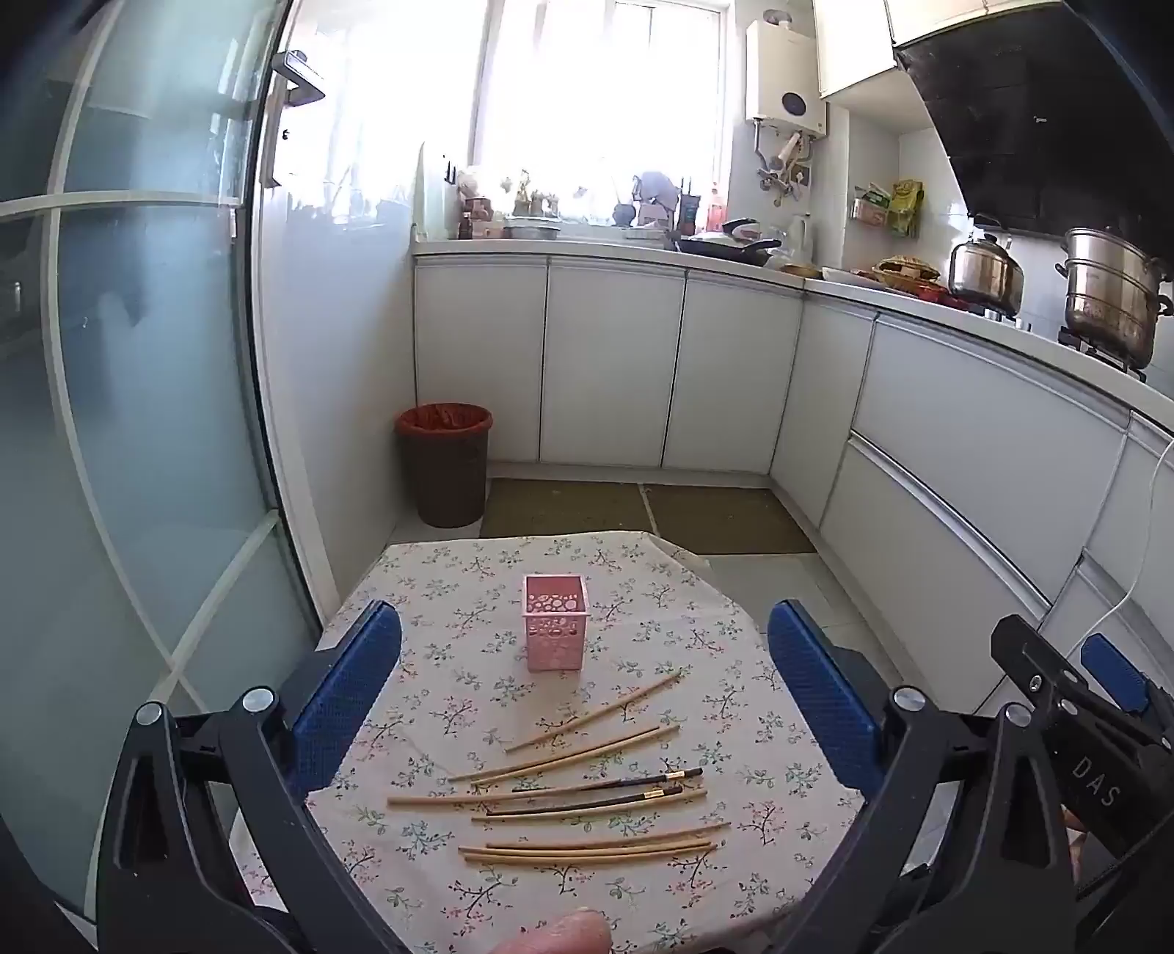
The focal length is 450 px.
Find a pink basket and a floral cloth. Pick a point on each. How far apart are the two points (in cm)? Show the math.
Pink basket: at (569, 617), depth: about 49.3 cm
Floral cloth: at (458, 697), depth: about 47.8 cm
Offset in the image plane: about 16.7 cm
Depth offset = 49.3 - 47.8 = 1.5 cm
Total distance = sqrt(offset in the image plane^2 + depth offset^2) = sqrt(16.7^2 + 1.5^2) = 16.8 cm
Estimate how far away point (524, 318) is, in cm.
125.2
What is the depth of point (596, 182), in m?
1.596
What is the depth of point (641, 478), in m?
1.545
